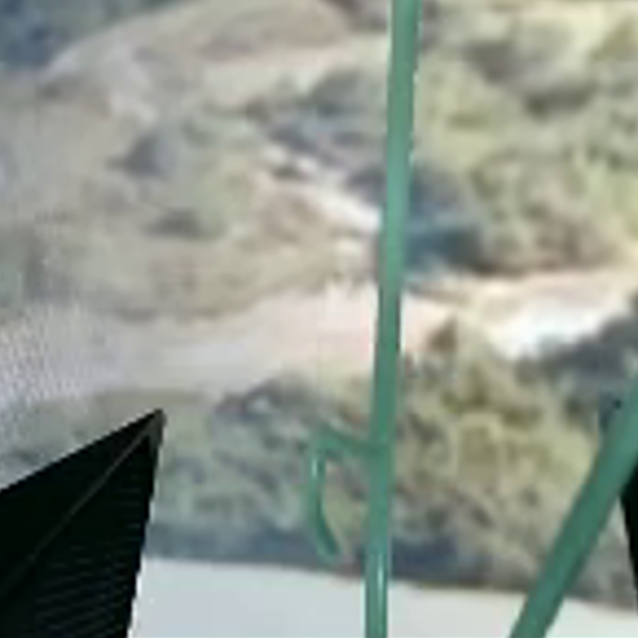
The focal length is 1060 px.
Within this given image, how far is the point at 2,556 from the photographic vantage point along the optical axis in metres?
0.085

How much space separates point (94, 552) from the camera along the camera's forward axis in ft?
0.326

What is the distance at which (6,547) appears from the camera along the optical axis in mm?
87

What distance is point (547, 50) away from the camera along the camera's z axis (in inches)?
6.37
